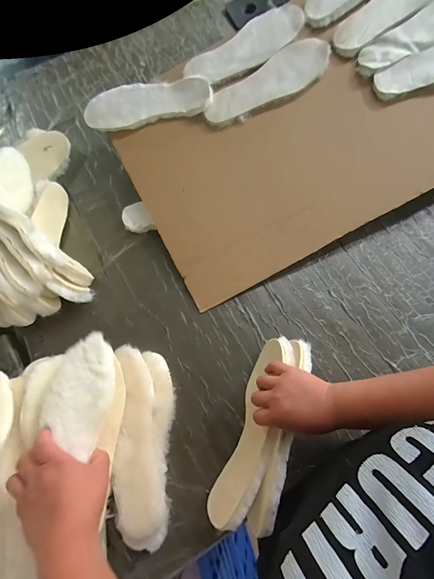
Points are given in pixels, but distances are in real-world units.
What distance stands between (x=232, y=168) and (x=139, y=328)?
1.195 feet

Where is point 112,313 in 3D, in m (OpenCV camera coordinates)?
(-0.203, 0.046, 0.592)

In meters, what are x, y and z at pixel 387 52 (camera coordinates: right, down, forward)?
(0.328, -0.454, 0.515)

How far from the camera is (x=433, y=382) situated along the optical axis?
318 mm

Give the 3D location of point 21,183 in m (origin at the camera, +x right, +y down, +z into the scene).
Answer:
(-0.359, -0.198, 0.561)

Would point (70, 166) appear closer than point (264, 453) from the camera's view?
No

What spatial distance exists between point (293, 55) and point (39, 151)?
60.4 cm

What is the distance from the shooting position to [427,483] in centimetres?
20.6

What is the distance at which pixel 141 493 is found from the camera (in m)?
0.442

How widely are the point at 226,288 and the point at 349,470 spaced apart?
37.8cm

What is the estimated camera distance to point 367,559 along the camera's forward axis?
7.85 inches

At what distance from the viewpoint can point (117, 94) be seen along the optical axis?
0.609m

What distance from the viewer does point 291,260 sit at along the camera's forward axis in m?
0.566

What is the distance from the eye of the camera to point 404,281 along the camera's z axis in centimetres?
53.7

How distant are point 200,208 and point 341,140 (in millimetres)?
308

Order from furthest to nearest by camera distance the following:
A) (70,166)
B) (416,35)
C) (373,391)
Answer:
1. (70,166)
2. (416,35)
3. (373,391)

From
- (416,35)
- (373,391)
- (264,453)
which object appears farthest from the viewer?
(416,35)

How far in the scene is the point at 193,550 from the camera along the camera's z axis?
444 millimetres

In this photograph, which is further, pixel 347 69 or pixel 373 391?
pixel 347 69

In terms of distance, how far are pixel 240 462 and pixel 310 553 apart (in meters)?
0.256

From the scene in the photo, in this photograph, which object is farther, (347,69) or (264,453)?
(347,69)

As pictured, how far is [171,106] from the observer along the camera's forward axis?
599 millimetres

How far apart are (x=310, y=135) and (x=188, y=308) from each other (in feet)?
1.380
